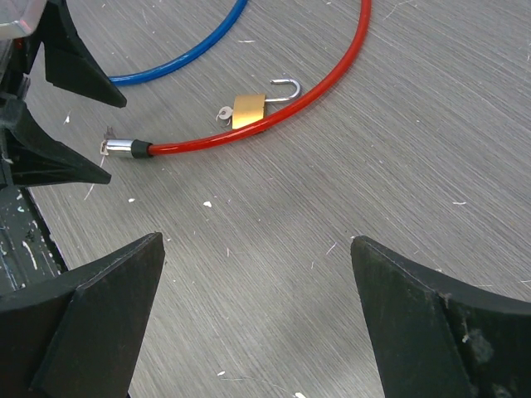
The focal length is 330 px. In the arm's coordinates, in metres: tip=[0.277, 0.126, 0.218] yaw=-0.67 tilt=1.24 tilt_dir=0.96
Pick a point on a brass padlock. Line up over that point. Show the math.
Brass padlock: pixel (250, 107)
Where the gripper would land: (296, 288)
Gap right in the image ≈ -0.046 m
Gap up in the image ≈ 0.215 m
Image right, in the arm's axes = (cos(yaw), sin(yaw)) = (cos(-0.67), sin(-0.67)) = (0.784, -0.621)
Image up, in the arm's axes = (-sin(yaw), cos(yaw)) = (0.621, 0.784)
Move = gap right × image right + gap up × image up = -0.046 × (0.784, -0.621) + 0.215 × (0.621, 0.784) = (0.097, 0.197) m
Goal = tip + move = (0.277, 0.126) + (0.097, 0.197) = (0.374, 0.323) m
Length of the move = √(0.097² + 0.197²) = 0.220 m
Lined up before the move (within 0.02 m)? 0.220 ≥ 0.02, so no
